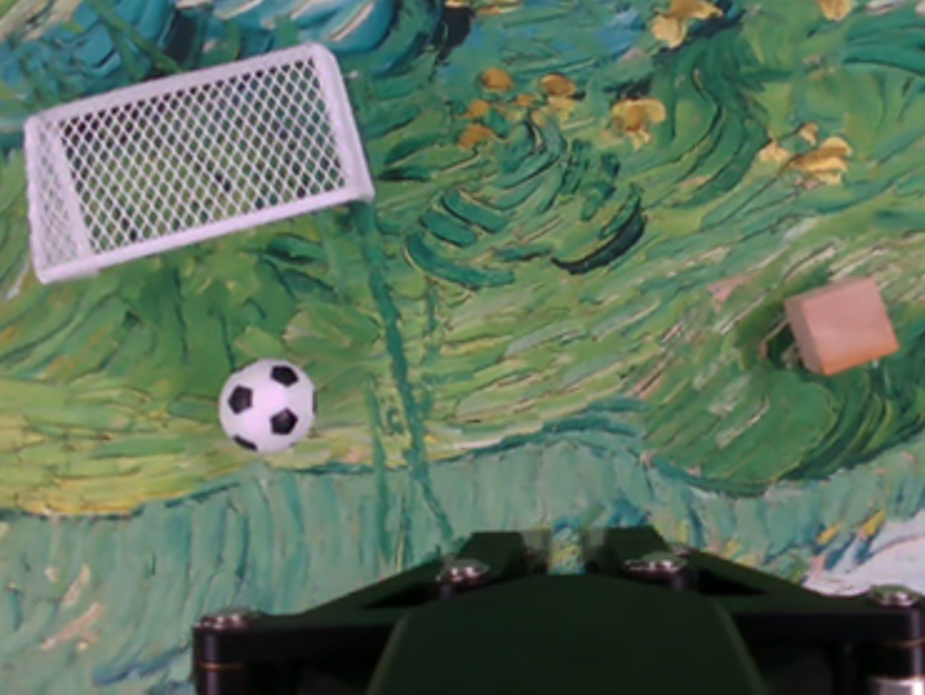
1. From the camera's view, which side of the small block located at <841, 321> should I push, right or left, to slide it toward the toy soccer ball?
Right.
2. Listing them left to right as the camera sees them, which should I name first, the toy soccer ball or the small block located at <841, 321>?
The toy soccer ball.
